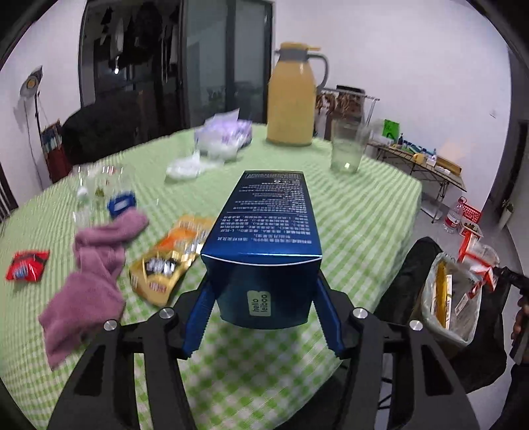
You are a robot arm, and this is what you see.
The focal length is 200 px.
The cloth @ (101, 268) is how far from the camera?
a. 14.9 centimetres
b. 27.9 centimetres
a
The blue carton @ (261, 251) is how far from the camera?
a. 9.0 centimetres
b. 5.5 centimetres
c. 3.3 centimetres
a
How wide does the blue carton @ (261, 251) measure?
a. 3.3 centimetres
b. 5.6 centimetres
b
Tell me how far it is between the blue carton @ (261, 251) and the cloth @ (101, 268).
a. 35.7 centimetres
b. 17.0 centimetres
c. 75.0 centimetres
b
